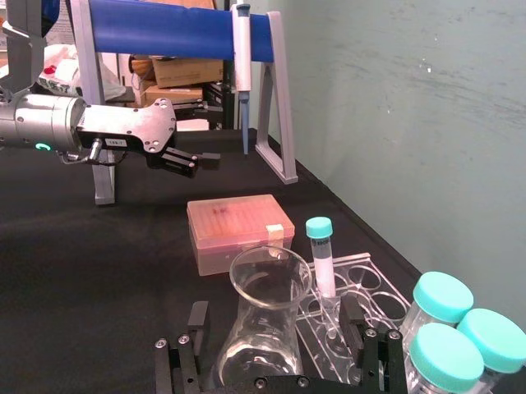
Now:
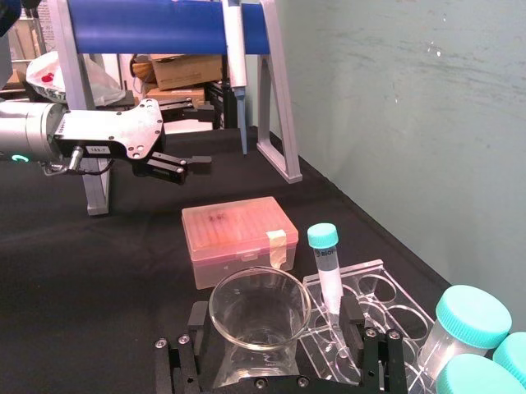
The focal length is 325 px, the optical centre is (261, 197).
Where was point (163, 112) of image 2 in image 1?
[176, 111]
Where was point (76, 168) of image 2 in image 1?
[96, 158]
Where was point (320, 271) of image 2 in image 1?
[316, 259]
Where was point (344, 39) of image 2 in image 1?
[342, 50]
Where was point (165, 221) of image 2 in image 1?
[169, 212]
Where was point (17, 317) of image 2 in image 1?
[33, 293]
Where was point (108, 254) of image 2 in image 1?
[115, 241]
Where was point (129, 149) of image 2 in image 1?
[145, 143]
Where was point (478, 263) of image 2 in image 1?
[458, 267]
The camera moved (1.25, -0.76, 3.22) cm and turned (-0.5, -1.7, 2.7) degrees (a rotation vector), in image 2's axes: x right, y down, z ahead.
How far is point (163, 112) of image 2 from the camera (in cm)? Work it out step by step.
Same point in image 1: (176, 111)
Lens distortion: small
With the camera's turn undone = (176, 111) rotated by (0.5, 1.7, -2.7) degrees = (182, 112)
Shift in x = 182 - 163 = 19 px
Pixels from centre = 182 - 261 = -79 px
Depth = (focal length · move right - pixels from centre · move ahead) / shift = (325 · 1.25 - (-79) · 3.22) / 19 = (406.25 - (-254.38)) / 19 = 660.63 / 19 = 34.8 cm
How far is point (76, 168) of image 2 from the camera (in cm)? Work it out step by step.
Same point in image 1: (96, 158)
Lens distortion: small
With the camera's turn undone = (96, 158) rotated by (0.5, 1.7, -2.7) degrees = (106, 163)
Shift in x = 106 - 76 = 30 px
Pixels from centre = 106 - 261 = -155 px
Depth = (focal length · move right - pixels from centre · move ahead) / shift = (325 · 1.25 - (-155) · 3.22) / 30 = (406.25 - (-499.1)) / 30 = 905.35 / 30 = 30.2 cm
